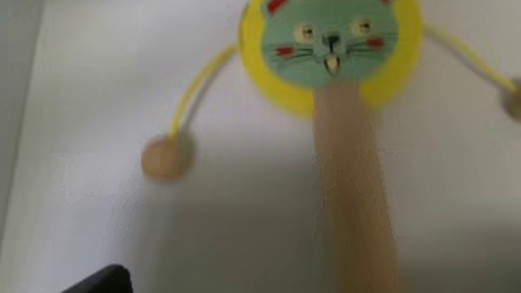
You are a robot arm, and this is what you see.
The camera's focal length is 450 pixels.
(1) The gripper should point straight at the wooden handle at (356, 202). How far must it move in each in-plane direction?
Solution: Shift 1.1 cm to the right and 0.8 cm up.
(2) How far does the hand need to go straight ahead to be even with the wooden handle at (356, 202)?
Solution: About 1.8 cm, forward only.
